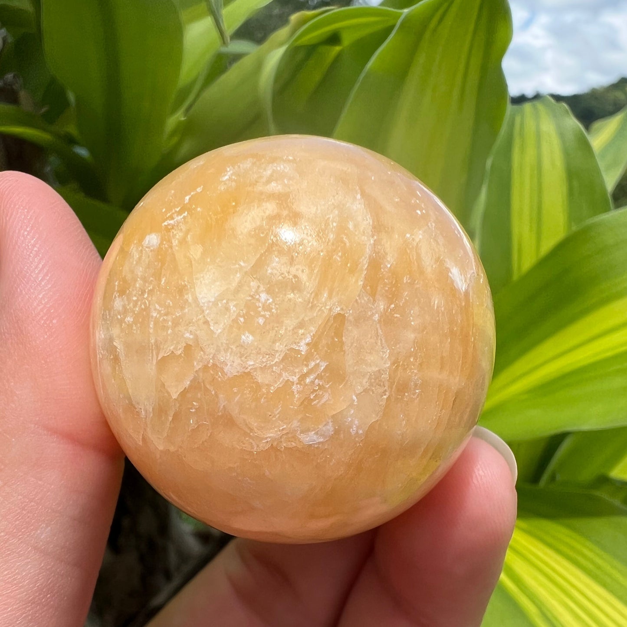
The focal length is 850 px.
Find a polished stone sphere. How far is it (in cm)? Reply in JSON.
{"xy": [293, 339], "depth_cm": 9.7}
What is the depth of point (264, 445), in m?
0.099
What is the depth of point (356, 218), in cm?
10.2
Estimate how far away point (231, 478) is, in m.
0.100
